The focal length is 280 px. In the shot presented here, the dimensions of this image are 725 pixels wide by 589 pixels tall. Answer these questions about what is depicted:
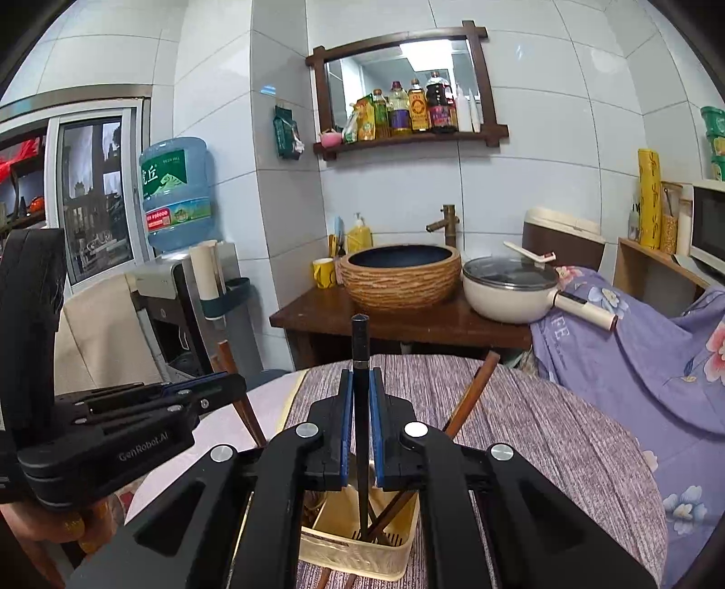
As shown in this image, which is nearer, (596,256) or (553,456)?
(553,456)

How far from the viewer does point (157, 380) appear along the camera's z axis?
0.899 meters

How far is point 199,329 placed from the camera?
788 millimetres

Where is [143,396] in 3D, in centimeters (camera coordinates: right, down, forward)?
(-13.6, 5.7, 12.7)

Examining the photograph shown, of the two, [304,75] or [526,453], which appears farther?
[304,75]

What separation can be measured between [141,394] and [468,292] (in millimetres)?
721

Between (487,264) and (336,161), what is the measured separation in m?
0.751

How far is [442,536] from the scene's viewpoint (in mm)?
40

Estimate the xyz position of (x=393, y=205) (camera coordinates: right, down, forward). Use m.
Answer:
(0.123, -0.398, 1.057)

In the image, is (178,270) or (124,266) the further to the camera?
(124,266)

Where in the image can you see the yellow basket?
[358, 555]

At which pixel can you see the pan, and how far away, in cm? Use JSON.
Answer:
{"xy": [510, 290], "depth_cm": 59.3}

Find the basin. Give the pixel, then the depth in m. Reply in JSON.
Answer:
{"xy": [401, 277], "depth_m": 0.708}

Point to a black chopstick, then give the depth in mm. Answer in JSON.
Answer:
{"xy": [360, 345], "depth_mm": 116}

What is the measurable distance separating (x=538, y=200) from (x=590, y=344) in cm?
60.3

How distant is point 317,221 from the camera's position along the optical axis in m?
1.122

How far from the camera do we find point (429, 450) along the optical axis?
0.068 metres

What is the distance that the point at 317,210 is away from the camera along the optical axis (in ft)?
3.667

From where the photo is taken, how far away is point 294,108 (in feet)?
2.878

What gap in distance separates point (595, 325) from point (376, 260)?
29.51 inches

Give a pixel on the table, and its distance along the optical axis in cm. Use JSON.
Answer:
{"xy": [544, 431], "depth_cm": 33.0}

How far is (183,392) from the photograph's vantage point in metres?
0.116
